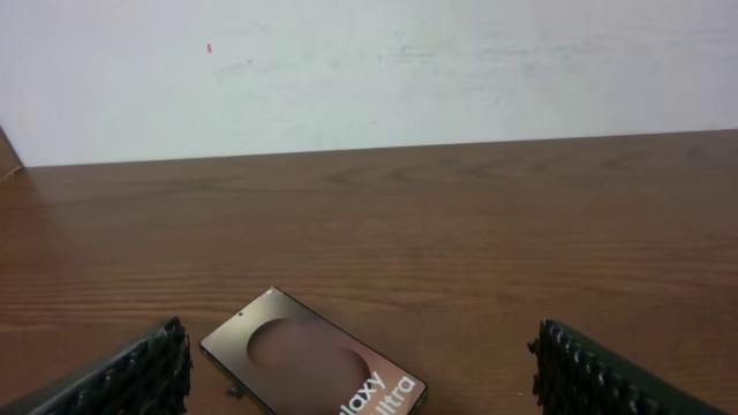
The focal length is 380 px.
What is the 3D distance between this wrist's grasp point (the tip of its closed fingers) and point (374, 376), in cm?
18.6

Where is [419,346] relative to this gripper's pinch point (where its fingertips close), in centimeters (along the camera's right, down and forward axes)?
(3.8, 7.5, 19.7)

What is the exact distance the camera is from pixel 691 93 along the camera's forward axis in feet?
1.975

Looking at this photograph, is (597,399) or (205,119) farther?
(205,119)

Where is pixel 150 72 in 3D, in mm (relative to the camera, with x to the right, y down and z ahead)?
(-325, -199, 544)

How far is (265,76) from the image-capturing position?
552 millimetres

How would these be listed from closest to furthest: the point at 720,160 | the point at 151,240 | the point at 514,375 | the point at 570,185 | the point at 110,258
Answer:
the point at 514,375 < the point at 110,258 < the point at 151,240 < the point at 570,185 < the point at 720,160

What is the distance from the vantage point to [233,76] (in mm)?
551

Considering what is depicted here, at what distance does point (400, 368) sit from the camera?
0.265 m

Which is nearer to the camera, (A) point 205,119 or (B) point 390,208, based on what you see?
(B) point 390,208

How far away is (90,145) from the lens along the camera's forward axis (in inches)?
23.54

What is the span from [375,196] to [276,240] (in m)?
0.140

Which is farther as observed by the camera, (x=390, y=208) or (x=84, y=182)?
(x=84, y=182)

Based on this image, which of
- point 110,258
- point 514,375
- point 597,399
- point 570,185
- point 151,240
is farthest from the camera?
point 570,185

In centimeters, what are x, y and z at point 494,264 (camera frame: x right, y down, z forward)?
(12.0, 5.6, 36.7)

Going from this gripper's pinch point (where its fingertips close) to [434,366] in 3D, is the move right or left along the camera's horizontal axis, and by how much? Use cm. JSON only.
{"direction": "right", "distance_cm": 4.7}

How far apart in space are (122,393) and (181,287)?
1.046 ft

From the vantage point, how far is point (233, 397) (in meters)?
0.260

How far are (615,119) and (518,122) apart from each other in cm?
16.7

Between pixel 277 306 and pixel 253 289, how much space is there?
4.6 cm

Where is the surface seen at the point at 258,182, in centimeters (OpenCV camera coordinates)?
(-16.1, -3.6, 53.3)

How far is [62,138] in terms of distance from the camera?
59.0 centimetres

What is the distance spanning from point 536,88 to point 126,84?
623 mm

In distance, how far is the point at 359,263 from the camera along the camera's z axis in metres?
0.378

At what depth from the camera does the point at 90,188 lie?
541 mm

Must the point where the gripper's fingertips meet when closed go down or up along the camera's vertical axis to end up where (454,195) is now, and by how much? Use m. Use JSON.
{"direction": "up", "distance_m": 0.050}

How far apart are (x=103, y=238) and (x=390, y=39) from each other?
44.8cm
